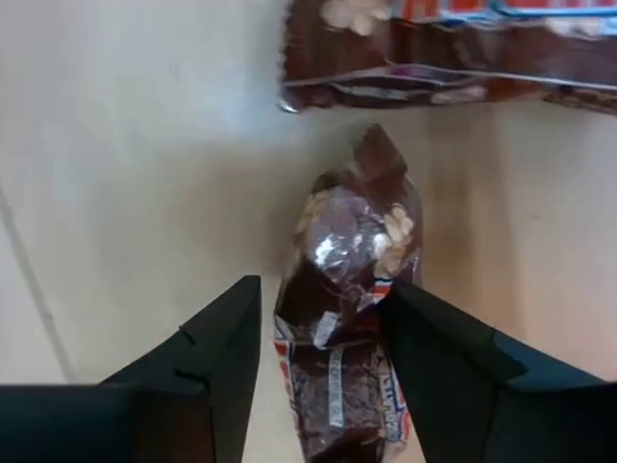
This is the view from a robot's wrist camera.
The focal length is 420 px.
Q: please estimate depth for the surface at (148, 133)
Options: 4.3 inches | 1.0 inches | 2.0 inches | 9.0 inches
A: 4.3 inches
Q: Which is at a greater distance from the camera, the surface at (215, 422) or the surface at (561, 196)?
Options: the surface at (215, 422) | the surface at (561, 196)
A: the surface at (561, 196)
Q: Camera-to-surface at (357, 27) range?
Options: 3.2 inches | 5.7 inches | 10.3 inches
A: 3.2 inches
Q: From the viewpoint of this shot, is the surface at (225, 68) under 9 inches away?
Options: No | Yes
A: Yes
